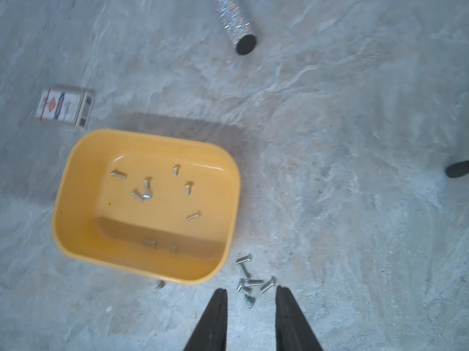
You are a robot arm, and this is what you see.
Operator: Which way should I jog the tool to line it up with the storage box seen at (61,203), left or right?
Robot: left
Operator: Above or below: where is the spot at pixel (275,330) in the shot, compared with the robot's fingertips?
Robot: below
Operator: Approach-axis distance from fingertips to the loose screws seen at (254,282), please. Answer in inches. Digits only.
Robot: 5.9
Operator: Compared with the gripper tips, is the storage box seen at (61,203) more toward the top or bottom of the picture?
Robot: top
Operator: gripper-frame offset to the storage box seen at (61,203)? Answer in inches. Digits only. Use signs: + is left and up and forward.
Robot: [11.0, -3.4, 7.7]
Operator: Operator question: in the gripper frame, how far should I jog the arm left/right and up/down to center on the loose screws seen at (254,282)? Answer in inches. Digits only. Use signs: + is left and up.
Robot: [-0.1, -7.1]
